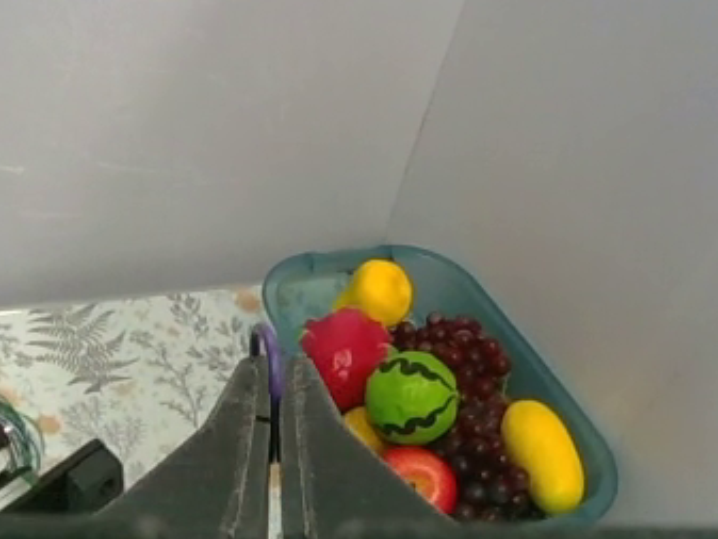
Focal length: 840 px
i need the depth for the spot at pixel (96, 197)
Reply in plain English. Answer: About 840 millimetres from the camera.
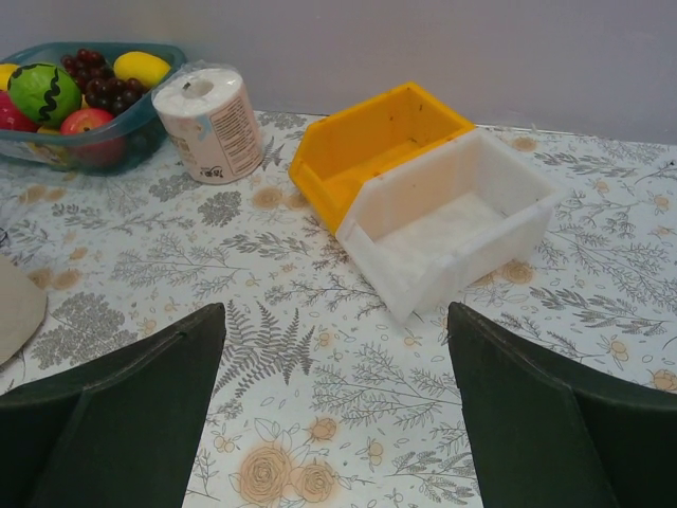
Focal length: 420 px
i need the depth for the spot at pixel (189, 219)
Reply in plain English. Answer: About 514 millimetres from the camera.
